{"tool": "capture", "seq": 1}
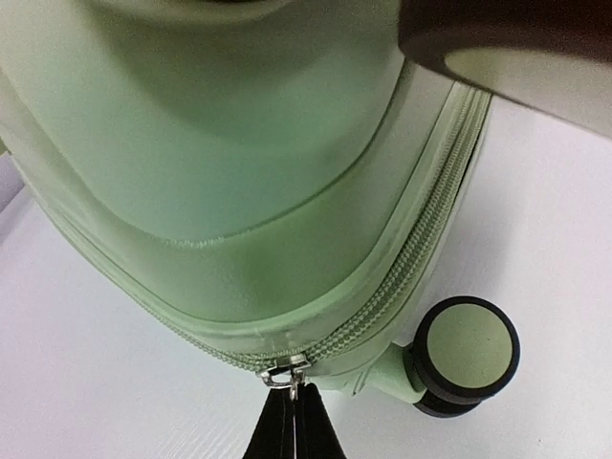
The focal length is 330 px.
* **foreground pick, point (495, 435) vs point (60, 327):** point (495, 435)
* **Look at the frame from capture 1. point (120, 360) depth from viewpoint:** 0.214 m
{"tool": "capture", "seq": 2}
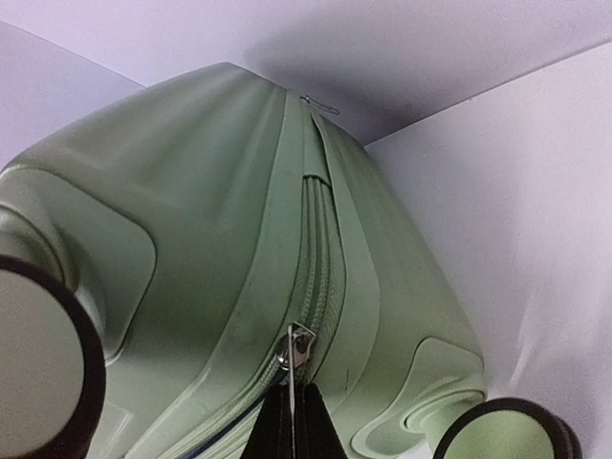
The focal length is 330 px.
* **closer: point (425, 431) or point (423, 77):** point (425, 431)
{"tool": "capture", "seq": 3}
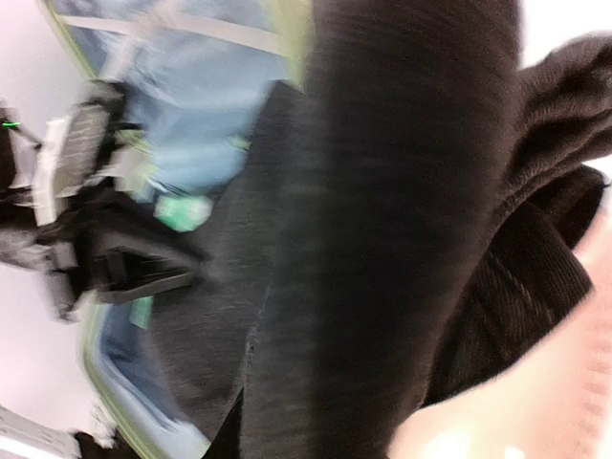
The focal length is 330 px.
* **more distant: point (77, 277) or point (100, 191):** point (100, 191)
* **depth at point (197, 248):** 0.199 m
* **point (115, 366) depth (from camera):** 0.459 m
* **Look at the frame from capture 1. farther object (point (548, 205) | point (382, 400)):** point (548, 205)
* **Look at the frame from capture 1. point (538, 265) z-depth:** 0.194 m
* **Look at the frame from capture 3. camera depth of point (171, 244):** 0.192 m
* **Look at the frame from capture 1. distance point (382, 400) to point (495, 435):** 0.073 m
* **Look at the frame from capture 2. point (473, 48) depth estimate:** 0.233 m
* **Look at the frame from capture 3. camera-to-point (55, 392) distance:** 0.514 m
